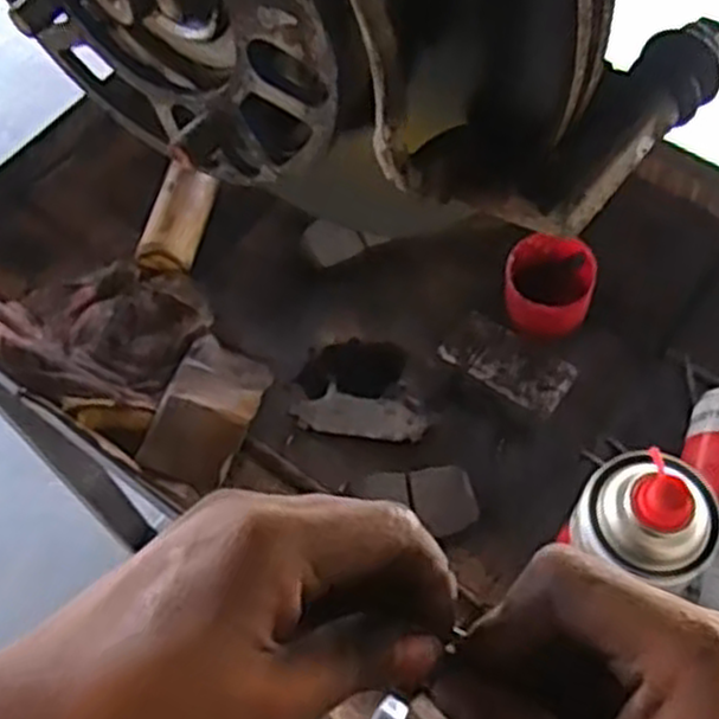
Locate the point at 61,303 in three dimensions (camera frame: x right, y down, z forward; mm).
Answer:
(-234, -44, 724)

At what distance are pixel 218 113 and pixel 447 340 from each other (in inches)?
16.70

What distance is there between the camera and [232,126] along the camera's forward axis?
29.6 centimetres

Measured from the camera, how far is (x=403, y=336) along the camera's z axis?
0.705 meters

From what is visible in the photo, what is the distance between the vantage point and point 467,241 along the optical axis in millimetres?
718

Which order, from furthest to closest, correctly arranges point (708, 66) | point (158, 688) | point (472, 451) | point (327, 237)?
1. point (327, 237)
2. point (472, 451)
3. point (708, 66)
4. point (158, 688)

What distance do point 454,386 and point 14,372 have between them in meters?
0.320

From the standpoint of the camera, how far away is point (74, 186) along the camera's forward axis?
0.776 meters

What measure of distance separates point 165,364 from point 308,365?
0.107 m

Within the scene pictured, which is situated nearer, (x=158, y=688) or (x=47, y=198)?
(x=158, y=688)

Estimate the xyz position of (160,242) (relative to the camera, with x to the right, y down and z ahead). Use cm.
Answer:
(-15.5, -9.1, 71.6)

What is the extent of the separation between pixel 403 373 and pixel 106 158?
1.053 feet

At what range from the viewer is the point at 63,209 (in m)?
0.776

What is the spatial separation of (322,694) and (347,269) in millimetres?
489

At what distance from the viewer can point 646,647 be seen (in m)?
0.242

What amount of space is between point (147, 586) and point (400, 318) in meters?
0.477

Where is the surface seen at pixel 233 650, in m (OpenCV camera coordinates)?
(-0.033, 0.077, 0.243)

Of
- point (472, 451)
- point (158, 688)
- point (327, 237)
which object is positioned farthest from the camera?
point (327, 237)

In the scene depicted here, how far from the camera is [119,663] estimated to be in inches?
9.44

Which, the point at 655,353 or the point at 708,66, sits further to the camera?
the point at 655,353

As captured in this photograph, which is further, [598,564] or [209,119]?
[209,119]

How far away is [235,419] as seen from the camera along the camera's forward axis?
66.0cm

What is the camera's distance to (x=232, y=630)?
24.2 centimetres
